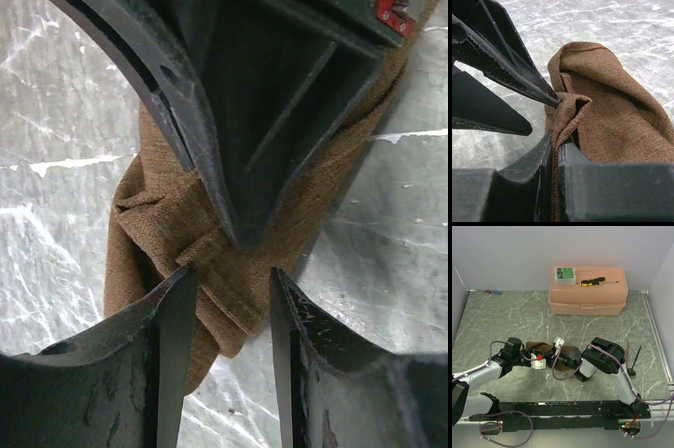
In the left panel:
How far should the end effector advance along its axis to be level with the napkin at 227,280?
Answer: 9 millimetres or so.
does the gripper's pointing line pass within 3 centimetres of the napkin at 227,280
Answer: Yes
